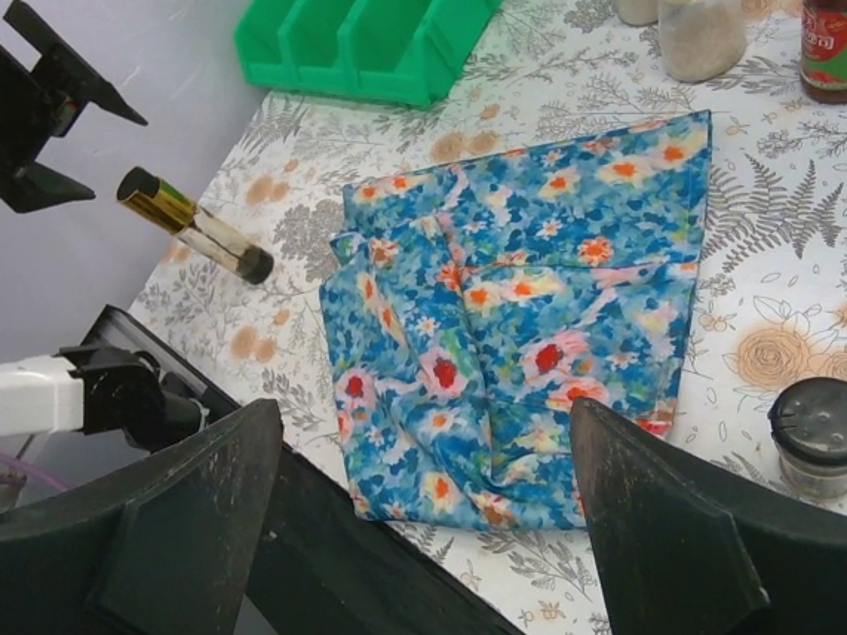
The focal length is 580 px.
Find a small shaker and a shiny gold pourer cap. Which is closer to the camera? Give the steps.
Small shaker: at (825, 420), depth ≈ 25.3 cm
Shiny gold pourer cap: at (143, 193), depth ≈ 53.7 cm
Compare the depths: 25.3 < 53.7
Closer: small shaker
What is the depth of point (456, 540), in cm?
43.1
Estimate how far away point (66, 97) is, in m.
0.46
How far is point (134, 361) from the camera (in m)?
0.54
